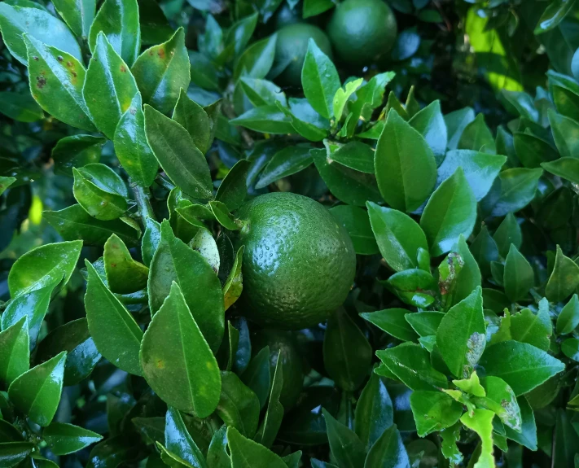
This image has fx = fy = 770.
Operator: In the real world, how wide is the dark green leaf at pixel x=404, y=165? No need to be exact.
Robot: Around 1 inch.
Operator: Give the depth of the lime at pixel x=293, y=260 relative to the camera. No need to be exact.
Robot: Around 12 inches.
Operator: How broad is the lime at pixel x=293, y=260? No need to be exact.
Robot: Around 2 inches.
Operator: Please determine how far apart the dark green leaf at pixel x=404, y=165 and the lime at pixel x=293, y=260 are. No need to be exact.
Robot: Around 3 inches.
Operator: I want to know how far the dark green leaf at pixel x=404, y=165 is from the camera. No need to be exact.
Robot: Around 13 inches.
